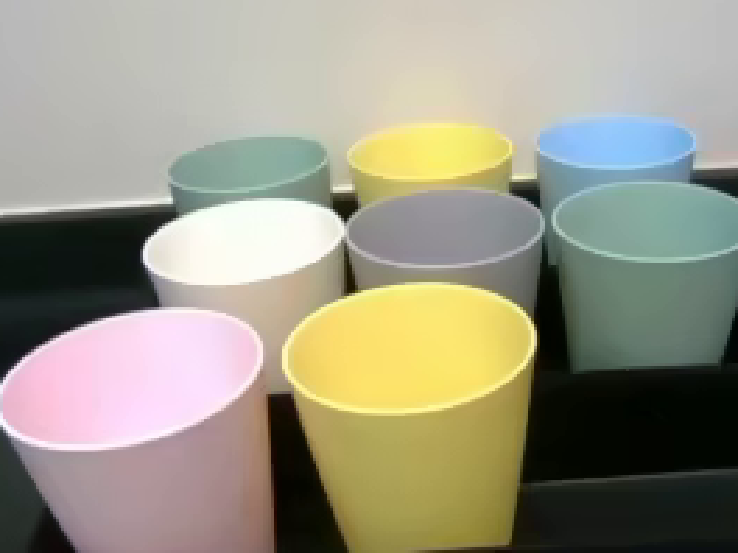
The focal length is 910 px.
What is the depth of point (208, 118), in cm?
45.9
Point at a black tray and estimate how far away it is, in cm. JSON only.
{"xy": [703, 484], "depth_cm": 33.7}
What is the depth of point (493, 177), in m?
0.400
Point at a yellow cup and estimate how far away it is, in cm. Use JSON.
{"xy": [412, 356], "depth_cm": 30.0}
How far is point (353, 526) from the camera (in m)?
0.273
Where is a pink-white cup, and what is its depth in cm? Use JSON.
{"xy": [132, 400], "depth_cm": 28.6}
